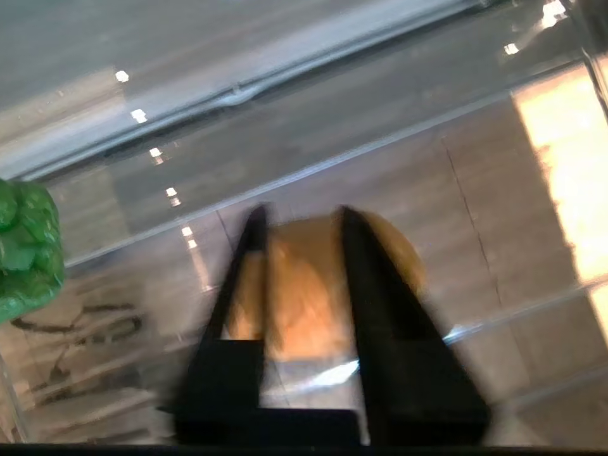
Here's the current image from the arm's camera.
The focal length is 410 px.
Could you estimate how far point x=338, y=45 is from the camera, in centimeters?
24.7

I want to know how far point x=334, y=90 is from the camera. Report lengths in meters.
0.281

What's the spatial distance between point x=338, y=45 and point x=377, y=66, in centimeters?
4.6

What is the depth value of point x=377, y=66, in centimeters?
28.3

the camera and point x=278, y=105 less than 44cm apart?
yes

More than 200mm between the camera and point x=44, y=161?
yes

